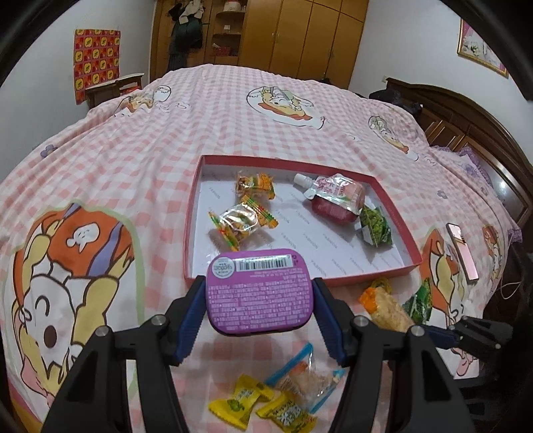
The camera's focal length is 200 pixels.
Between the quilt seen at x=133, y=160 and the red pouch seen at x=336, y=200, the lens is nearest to the red pouch.
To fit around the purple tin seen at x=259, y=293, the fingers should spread 2 in.
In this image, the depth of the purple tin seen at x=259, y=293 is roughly 4 in.
